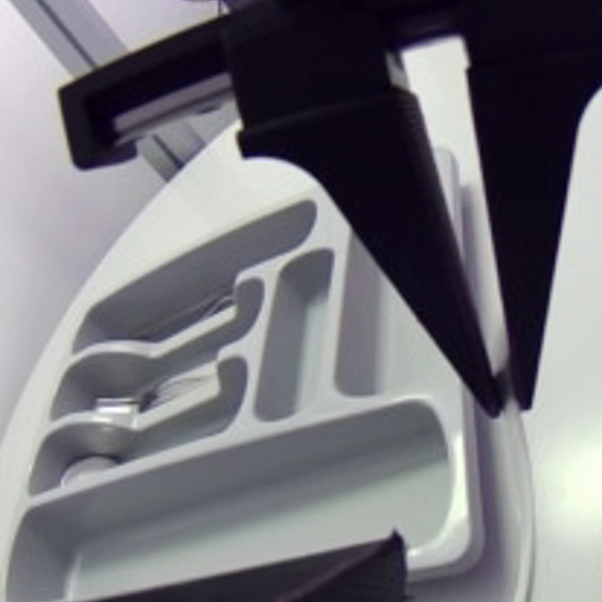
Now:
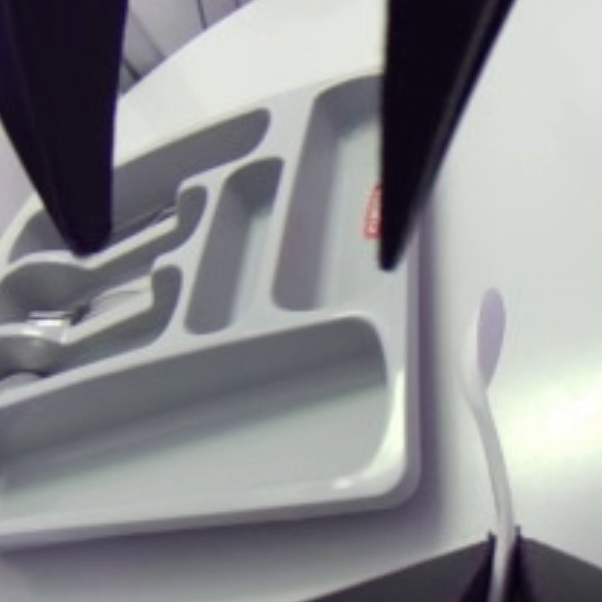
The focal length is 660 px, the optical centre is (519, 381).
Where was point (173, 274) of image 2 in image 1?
[238, 364]
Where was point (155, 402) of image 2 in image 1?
[230, 484]
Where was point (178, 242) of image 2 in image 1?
[240, 333]
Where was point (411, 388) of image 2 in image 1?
[470, 461]
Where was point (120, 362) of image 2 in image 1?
[195, 448]
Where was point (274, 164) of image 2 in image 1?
[325, 255]
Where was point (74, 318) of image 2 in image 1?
[141, 405]
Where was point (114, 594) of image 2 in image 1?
out of view
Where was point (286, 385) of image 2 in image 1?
[354, 463]
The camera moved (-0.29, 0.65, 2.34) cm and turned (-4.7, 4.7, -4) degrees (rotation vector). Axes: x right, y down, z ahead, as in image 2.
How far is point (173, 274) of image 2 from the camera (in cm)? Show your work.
In image 1: (238, 364)
Lens distortion: too large to triangulate
Depth ≈ 32.3 cm
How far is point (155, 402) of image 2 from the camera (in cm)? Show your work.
In image 1: (230, 484)
Lens distortion: too large to triangulate
Depth ≈ 31.1 cm
